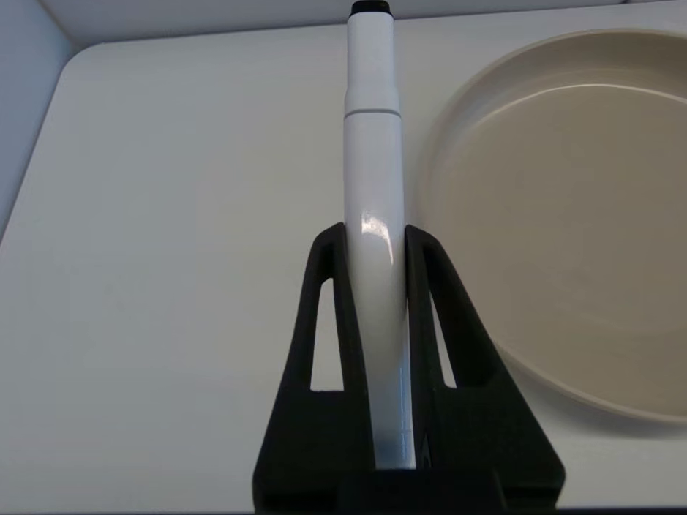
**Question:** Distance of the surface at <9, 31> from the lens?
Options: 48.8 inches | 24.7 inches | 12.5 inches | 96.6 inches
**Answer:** 12.5 inches

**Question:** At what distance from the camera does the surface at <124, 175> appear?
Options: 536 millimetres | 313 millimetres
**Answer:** 313 millimetres

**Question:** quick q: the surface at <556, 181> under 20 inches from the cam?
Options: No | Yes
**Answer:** Yes

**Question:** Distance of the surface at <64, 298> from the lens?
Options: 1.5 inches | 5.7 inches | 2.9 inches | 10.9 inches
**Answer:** 10.9 inches

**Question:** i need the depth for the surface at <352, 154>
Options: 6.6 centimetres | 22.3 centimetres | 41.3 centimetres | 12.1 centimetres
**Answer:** 12.1 centimetres

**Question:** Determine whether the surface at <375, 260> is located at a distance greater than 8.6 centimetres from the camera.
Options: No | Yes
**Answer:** Yes

